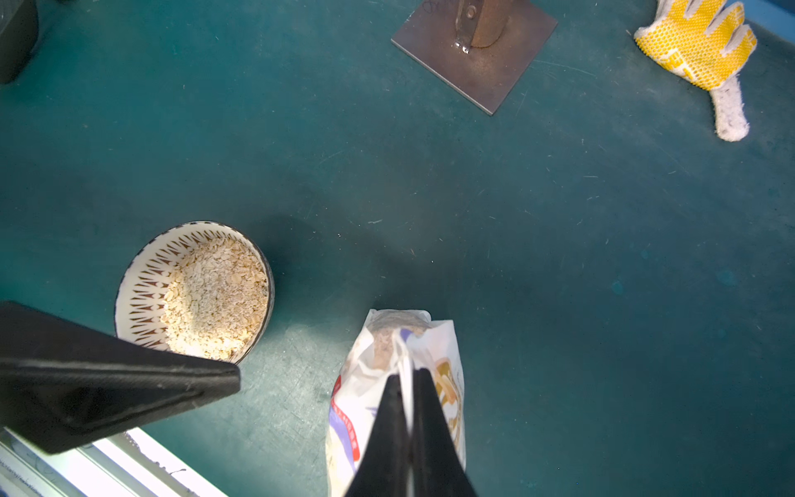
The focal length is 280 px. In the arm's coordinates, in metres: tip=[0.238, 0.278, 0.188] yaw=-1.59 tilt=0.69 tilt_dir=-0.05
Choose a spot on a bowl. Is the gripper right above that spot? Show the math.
Bowl: at (147, 275)
Where the gripper would land: (392, 339)
Offset right in the picture ≈ -0.198 m
Offset up in the picture ≈ 0.048 m
Picture right, in the arm's axes = (cos(yaw), sin(yaw)) = (cos(-1.59), sin(-1.59)) = (-0.019, -1.000)
Picture up, in the arm's axes = (-sin(yaw), cos(yaw)) = (1.000, -0.019)
Move = offset right × picture right + offset up × picture up = -0.198 × (-0.019, -1.000) + 0.048 × (1.000, -0.019) = (0.052, 0.197) m
Target = tip + move = (0.238, 0.278) + (0.052, 0.197) = (0.290, 0.475) m
Length of the move = √(0.052² + 0.197²) = 0.204 m
Lined up (within 0.02 m)? 0.204 ≥ 0.02, so no
